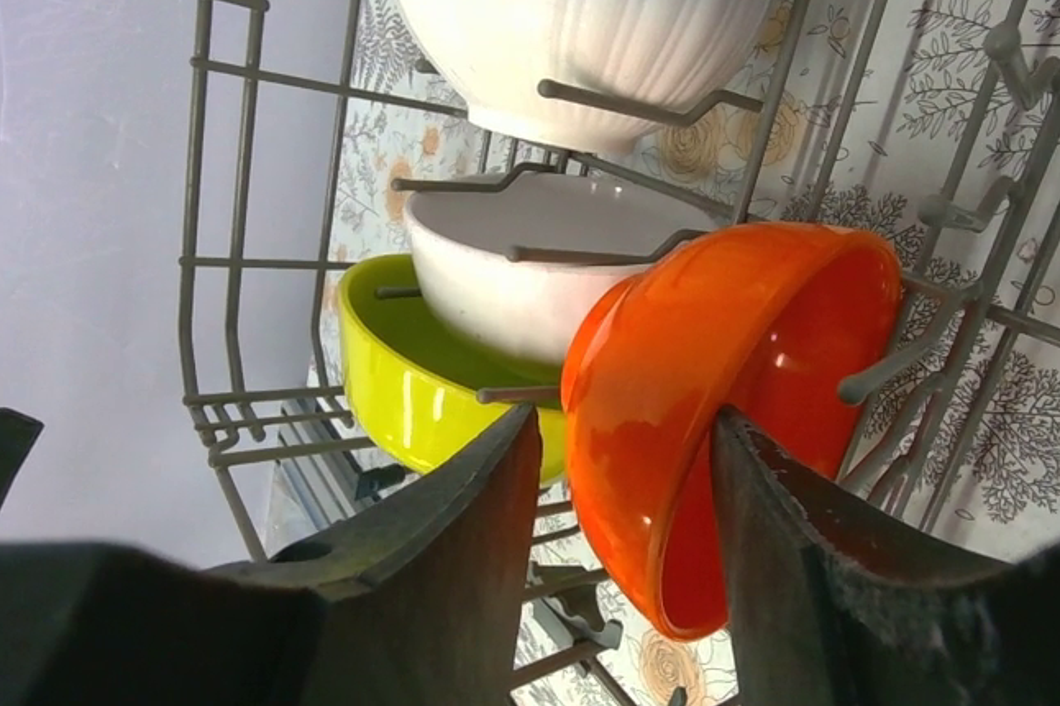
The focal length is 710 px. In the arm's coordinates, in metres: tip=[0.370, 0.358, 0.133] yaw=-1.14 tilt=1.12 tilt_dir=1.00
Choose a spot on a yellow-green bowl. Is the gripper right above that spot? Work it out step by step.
Yellow-green bowl: at (414, 373)
Going straight down, the gripper lands at: (623, 415)
Offset right in the picture ≈ -0.086 m
Offset up in the picture ≈ 0.005 m
Picture right, in the arm's axes = (cos(yaw), sin(yaw)) = (cos(-1.14), sin(-1.14)) = (0.418, -0.909)
Picture up, in the arm's axes = (-sin(yaw), cos(yaw)) = (0.909, 0.418)
Move = offset right × picture right + offset up × picture up = -0.086 × (0.418, -0.909) + 0.005 × (0.909, 0.418) = (-0.031, 0.080) m
Target = tip + move = (0.370, 0.358) + (-0.031, 0.080) = (0.339, 0.438) m
Length of the move = √((-0.031)² + 0.080²) = 0.086 m
Lined up (within 0.02 m)? 0.086 ≥ 0.02, so no
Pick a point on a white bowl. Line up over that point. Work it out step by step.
White bowl: at (612, 9)
Going straight down, the gripper lands at: (623, 415)
Offset right in the picture ≈ -0.020 m
Offset up in the picture ≈ 0.096 m
Picture right, in the arm's axes = (cos(yaw), sin(yaw)) = (cos(-1.14), sin(-1.14)) = (0.418, -0.909)
Picture up, in the arm's axes = (-sin(yaw), cos(yaw)) = (0.909, 0.418)
Move = offset right × picture right + offset up × picture up = -0.020 × (0.418, -0.909) + 0.096 × (0.909, 0.418) = (0.079, 0.058) m
Target = tip + move = (0.370, 0.358) + (0.079, 0.058) = (0.449, 0.416) m
Length of the move = √(0.079² + 0.058²) = 0.098 m
Already lined up (within 0.02 m)? 0.098 ≥ 0.02, so no
